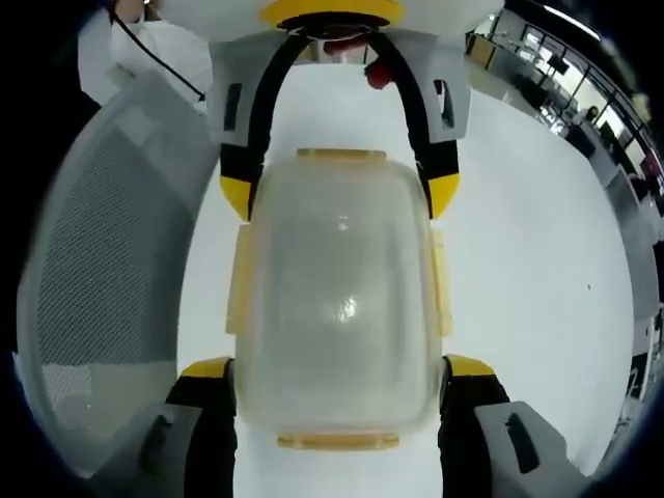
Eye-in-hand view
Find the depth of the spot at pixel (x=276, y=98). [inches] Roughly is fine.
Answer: 4 in from the camera.
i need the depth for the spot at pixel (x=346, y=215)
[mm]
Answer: Depth: 115 mm.
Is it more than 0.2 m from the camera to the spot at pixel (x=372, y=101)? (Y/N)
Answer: Y
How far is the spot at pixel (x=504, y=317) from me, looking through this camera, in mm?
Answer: Maybe 171 mm.
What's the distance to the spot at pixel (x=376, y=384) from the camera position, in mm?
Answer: I'd say 92 mm.
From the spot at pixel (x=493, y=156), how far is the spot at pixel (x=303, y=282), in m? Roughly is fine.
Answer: That's roughly 0.34 m.
